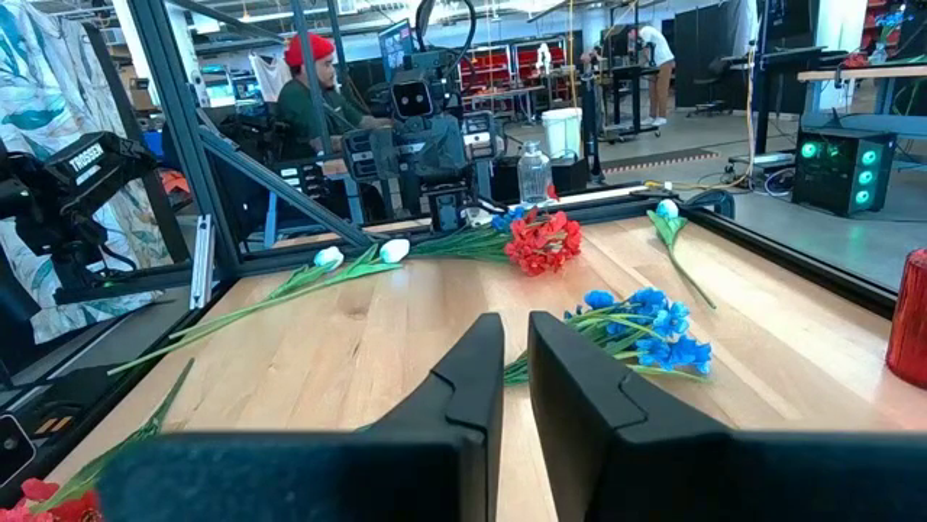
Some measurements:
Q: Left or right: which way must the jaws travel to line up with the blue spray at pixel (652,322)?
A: Right
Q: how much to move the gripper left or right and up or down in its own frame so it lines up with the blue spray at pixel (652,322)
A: 0.147 metres right, 0.130 metres down
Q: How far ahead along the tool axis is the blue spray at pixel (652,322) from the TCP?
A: 0.251 metres
